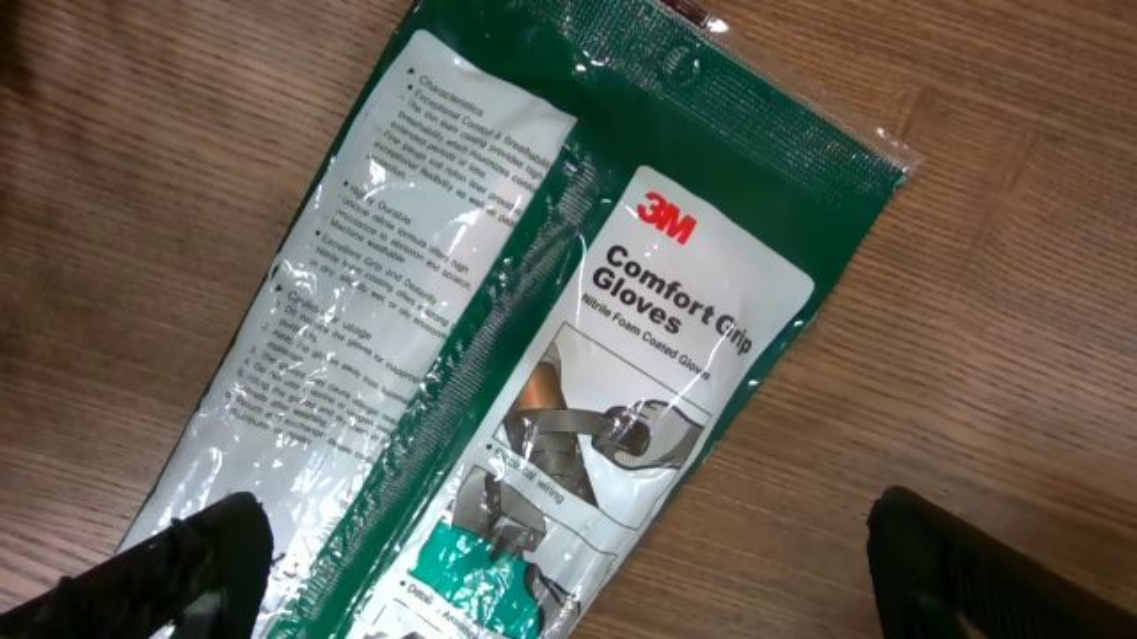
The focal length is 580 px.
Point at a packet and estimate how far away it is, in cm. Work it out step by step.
Location: (587, 215)
Endpoints: (304, 204), (693, 467)
Apparent size = sqrt((693 - 304)^2 + (467 - 204)^2) = 470 px
True size: about 12.9 cm
Depth = focal length * true size / apparent size = 580 * 12.9 / 470 = 15.9 cm
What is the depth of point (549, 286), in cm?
15.5
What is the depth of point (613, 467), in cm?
15.9
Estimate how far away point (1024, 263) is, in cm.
17.1
